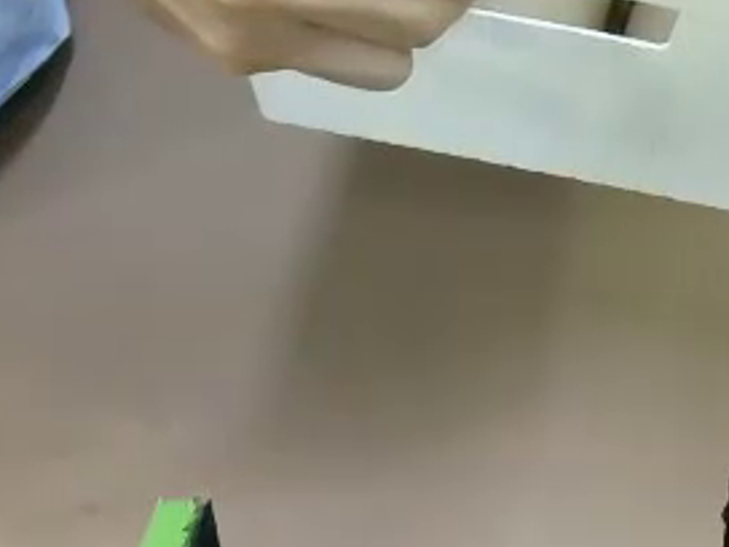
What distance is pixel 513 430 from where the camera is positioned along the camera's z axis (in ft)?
1.599

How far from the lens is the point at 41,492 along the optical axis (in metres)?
0.499

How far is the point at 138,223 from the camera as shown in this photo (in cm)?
58.0

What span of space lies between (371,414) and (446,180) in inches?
5.93

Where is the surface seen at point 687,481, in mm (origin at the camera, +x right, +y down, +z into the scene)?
(161, 105, 462)

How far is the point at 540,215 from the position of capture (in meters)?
0.549

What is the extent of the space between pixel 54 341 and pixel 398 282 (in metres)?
0.201

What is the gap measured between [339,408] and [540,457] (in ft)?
0.351

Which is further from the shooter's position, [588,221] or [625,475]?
[588,221]

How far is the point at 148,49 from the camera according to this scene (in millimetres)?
650

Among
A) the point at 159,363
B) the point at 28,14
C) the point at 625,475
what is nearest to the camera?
the point at 625,475

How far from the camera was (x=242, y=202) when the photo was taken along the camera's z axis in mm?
578

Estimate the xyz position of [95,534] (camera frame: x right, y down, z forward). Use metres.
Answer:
(-0.140, 0.137, 0.484)

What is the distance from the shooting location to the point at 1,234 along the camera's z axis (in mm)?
587

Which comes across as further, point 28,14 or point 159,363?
point 28,14

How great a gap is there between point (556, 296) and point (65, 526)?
29.1cm

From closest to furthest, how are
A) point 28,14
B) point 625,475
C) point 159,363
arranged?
1. point 625,475
2. point 159,363
3. point 28,14

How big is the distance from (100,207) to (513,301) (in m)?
0.259

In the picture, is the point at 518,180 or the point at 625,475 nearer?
the point at 625,475

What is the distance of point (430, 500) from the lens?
475mm

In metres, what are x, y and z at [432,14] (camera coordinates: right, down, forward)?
(0.018, -0.067, 0.247)

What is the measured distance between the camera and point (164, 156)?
1.981 ft

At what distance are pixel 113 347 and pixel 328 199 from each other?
0.497ft
